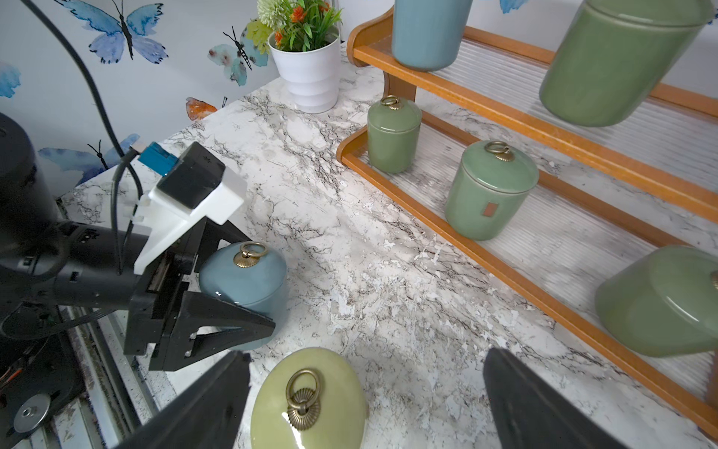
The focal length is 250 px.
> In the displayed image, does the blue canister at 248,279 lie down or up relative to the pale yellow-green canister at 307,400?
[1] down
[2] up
2
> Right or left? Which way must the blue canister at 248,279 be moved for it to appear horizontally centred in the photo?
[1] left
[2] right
2
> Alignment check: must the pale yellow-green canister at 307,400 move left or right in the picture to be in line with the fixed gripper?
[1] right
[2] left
1
